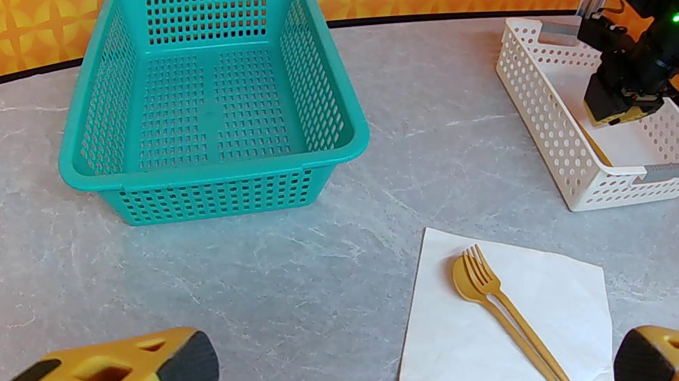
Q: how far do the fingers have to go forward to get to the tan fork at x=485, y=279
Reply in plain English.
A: In the gripper's forward direction, the gap from the tips to the tan fork at x=485, y=279 measures 23.3 cm.
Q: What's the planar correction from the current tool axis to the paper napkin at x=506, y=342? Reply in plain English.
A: The alignment correction needed for the paper napkin at x=506, y=342 in the gripper's own frame is 10.1 cm right and 25.7 cm down.
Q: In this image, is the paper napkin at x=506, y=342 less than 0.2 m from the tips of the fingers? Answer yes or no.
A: No.
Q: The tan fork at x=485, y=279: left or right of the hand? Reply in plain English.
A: To reach the tan fork at x=485, y=279, the hand has to go right.
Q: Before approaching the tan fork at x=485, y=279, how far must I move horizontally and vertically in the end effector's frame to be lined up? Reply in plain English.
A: To line the gripper up with the tan fork at x=485, y=279 in its own frame, it should move 8.9 cm right and 23.1 cm down.
